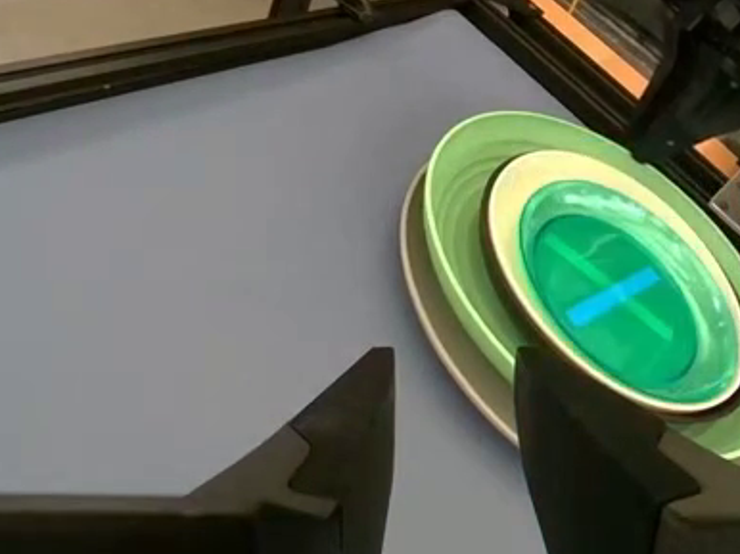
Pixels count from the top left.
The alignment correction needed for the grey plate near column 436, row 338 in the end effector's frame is 1.0 centimeters right and 8.8 centimeters down.
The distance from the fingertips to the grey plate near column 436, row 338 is 20.8 centimeters.
